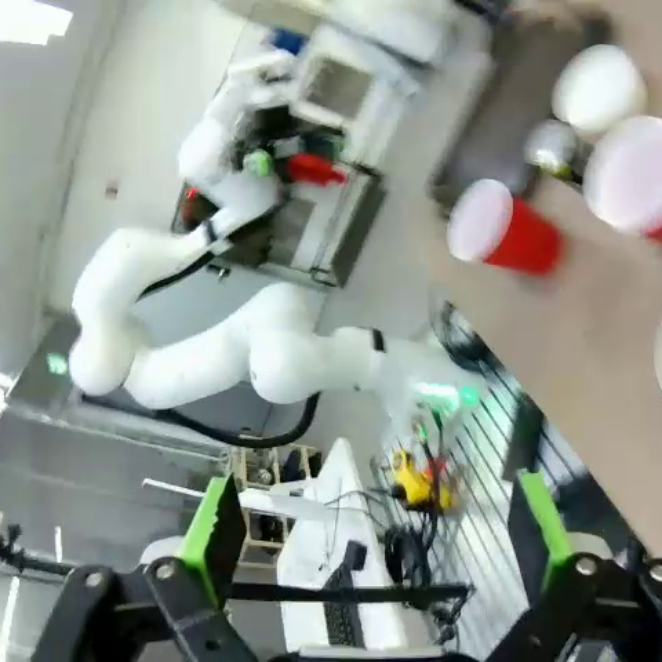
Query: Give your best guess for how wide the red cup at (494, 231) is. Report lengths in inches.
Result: 2.9 in
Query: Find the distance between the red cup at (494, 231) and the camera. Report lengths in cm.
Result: 51.4 cm
